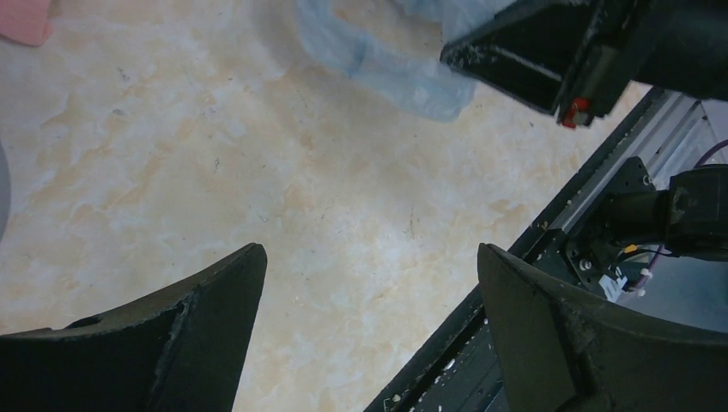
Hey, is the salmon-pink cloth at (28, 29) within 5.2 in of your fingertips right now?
no
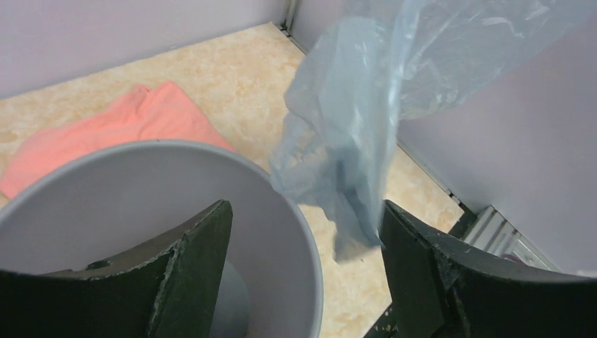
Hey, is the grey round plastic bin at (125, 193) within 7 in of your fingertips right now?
no
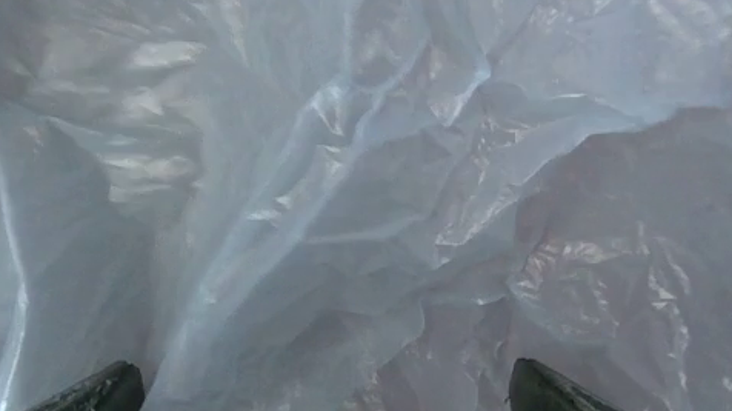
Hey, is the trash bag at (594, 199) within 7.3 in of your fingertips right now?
yes
